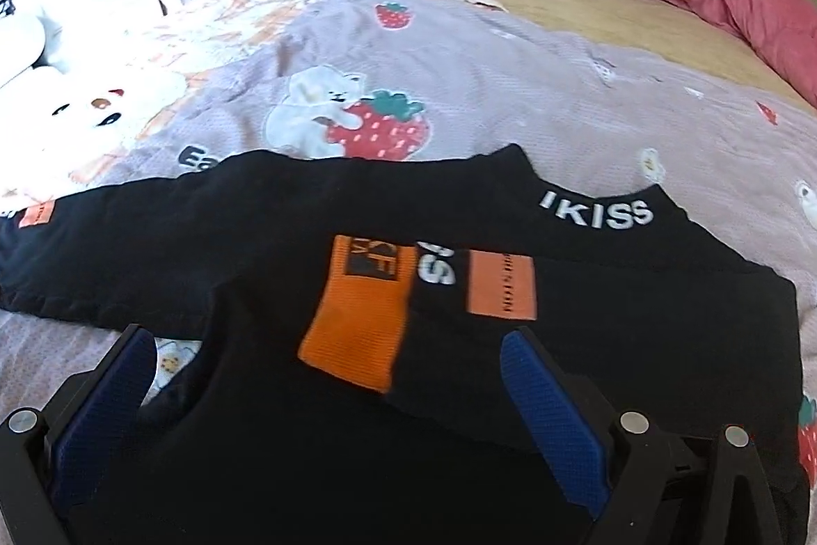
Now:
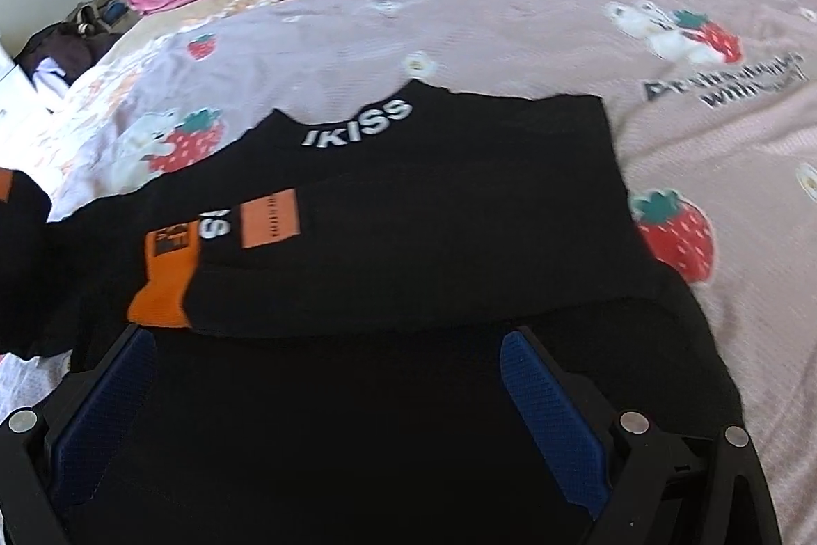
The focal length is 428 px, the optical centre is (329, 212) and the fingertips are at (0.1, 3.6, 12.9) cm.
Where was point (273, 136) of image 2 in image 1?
[506, 177]
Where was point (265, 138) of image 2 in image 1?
[497, 175]
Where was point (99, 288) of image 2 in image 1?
[235, 272]
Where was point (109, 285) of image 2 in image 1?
[250, 275]
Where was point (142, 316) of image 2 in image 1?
[320, 356]
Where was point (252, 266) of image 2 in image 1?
[473, 340]
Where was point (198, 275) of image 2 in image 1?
[409, 329]
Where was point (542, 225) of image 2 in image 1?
[746, 403]
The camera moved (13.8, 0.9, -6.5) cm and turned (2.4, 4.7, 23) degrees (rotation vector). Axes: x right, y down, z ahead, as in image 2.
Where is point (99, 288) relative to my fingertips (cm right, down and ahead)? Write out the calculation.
In image 1: (235, 272)
Lens distortion: too large to triangulate
Estimated depth ≈ 30.1 cm
Right of the camera ≈ -18.3 cm
Down from the camera ≈ 6.1 cm
Offset = (right, down, depth) - fingertips = (-18.3, 6.1, 30.1) - (0.1, 3.6, 12.9) = (-18.4, 2.5, 17.2) cm
Between the fingers? no
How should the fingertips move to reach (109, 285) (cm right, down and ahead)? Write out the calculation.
In image 1: (250, 275)
Lens distortion: too large to triangulate
Estimated depth ≈ 29.9 cm
Right of the camera ≈ -17.1 cm
Down from the camera ≈ 5.7 cm
Offset = (right, down, depth) - fingertips = (-17.1, 5.7, 29.9) - (0.1, 3.6, 12.9) = (-17.2, 2.1, 17.0) cm
Between the fingers? no
